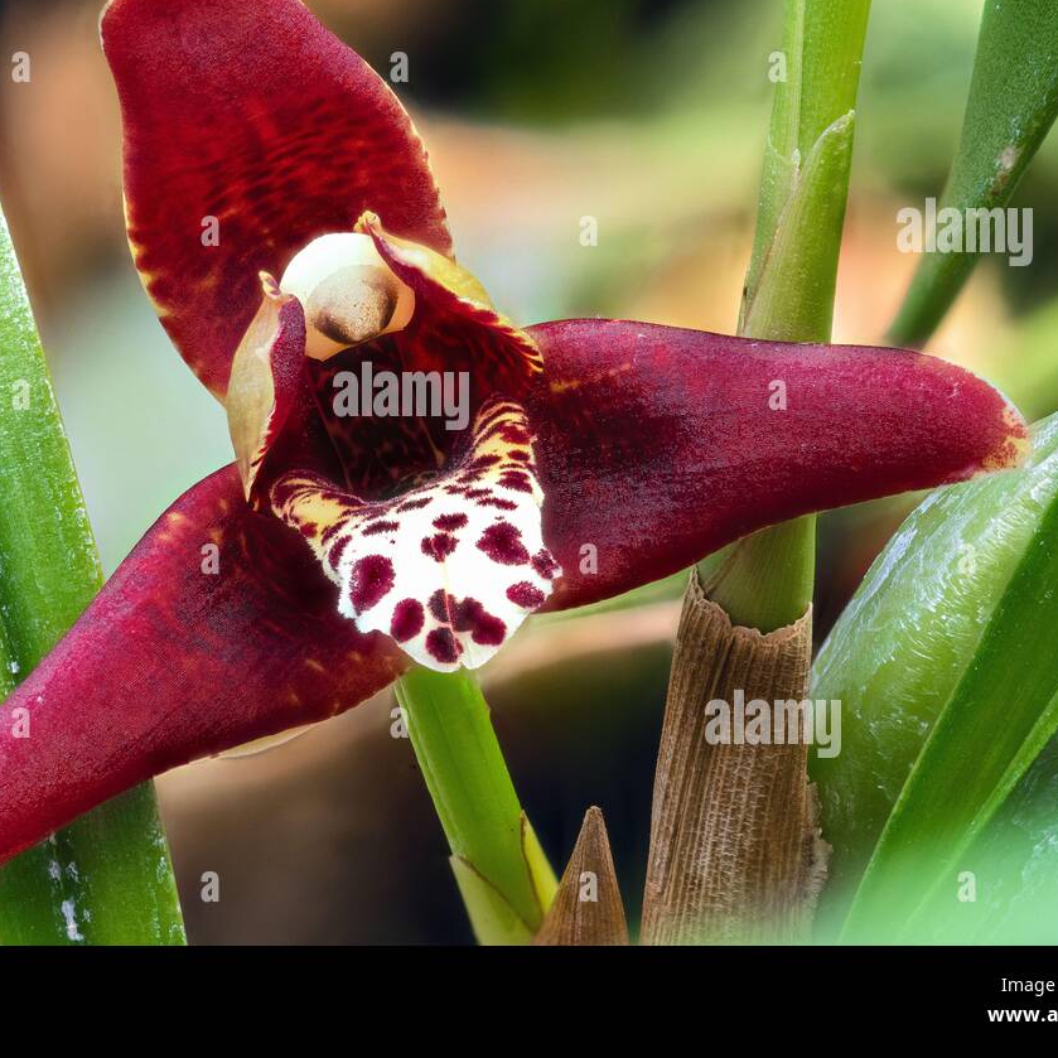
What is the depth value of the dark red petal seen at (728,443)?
7.2 centimetres
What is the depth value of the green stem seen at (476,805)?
8.1 centimetres
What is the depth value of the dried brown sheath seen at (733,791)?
7.8 centimetres
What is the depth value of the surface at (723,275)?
10.7 centimetres
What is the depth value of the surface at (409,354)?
8.0 centimetres
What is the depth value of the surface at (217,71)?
7.4 centimetres
